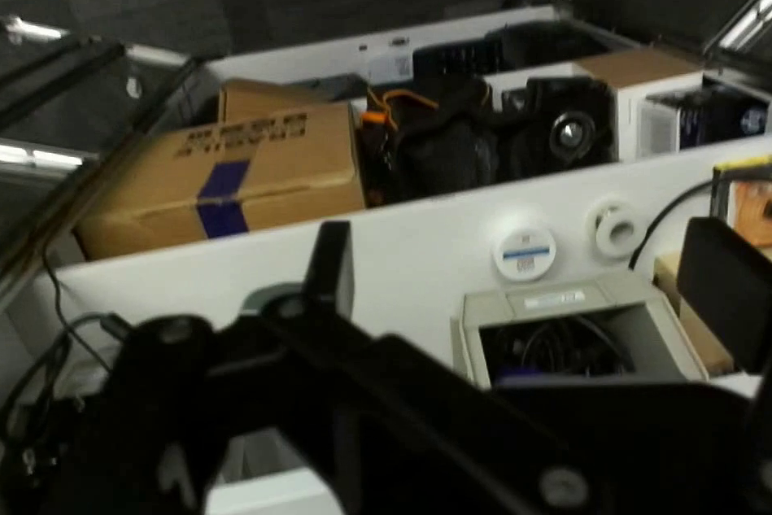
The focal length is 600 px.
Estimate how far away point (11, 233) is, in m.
0.59
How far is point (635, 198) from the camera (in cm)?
64.2
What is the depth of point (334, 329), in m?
0.11
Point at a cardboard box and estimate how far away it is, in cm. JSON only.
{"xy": [232, 178], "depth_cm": 75.0}
